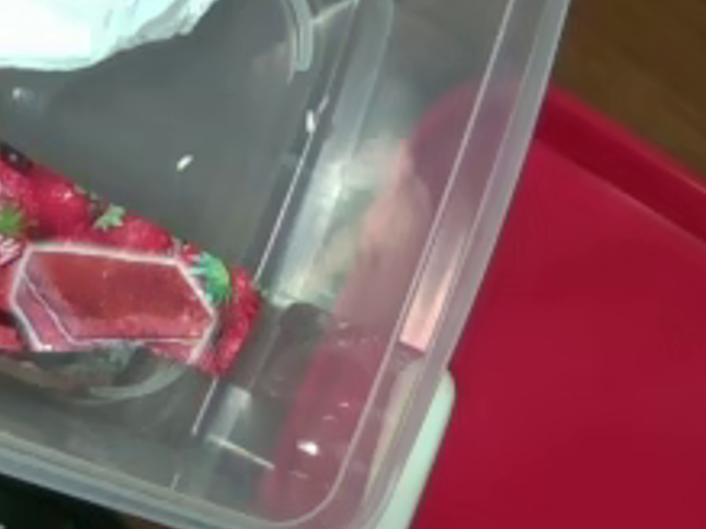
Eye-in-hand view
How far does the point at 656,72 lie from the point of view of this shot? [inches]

Roughly 16.0 in.

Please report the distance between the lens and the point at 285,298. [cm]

32.5 cm from the camera.

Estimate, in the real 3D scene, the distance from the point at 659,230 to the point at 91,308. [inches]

approx 8.6 in

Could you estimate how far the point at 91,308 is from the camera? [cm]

29.0 cm, roughly.

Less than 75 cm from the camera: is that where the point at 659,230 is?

yes

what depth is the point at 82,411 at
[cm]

It's roughly 29.4 cm from the lens.

